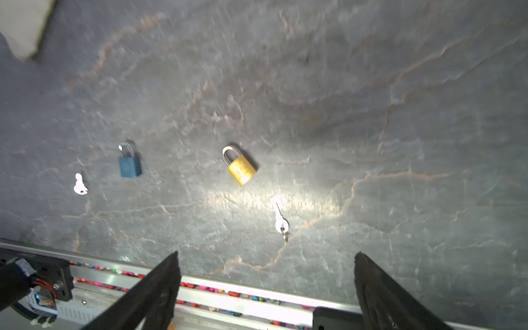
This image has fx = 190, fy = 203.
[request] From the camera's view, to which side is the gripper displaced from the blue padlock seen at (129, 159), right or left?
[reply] Right.
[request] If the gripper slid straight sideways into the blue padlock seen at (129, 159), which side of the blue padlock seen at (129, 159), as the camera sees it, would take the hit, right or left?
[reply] Right.
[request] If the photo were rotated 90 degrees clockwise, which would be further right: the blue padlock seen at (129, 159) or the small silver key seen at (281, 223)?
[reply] The blue padlock.
